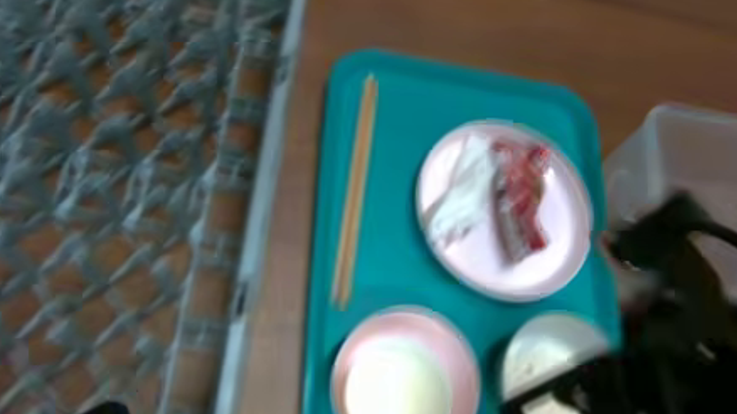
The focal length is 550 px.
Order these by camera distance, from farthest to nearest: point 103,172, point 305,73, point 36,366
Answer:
point 305,73
point 103,172
point 36,366

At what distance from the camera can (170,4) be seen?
510 millimetres

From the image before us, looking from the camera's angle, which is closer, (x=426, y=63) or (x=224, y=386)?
(x=224, y=386)

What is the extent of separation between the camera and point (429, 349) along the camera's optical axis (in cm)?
45.1

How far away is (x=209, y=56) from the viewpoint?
1.693ft

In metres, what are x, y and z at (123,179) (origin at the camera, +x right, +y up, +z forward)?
(-0.203, 0.023, 0.460)

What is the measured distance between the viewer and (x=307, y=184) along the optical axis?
0.515 m

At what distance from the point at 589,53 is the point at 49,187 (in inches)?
23.50

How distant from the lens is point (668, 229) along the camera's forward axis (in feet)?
0.807

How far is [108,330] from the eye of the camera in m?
0.411

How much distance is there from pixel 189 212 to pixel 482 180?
0.282 meters

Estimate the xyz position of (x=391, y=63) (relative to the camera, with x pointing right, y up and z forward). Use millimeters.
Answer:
(24, 148, 573)

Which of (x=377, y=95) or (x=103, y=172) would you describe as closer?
(x=103, y=172)

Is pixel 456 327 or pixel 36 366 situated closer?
pixel 36 366

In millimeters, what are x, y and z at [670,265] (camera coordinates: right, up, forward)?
(139, -27, 246)

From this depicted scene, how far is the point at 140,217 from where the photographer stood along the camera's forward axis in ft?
1.477

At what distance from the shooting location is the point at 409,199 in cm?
53.3

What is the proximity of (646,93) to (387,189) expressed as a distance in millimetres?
372

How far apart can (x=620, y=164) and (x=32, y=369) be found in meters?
0.563

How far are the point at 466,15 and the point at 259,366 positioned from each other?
450 millimetres

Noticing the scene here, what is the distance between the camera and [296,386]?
44.8 cm

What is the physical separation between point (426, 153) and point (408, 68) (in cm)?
9.5

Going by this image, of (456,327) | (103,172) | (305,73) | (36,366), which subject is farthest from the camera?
(305,73)
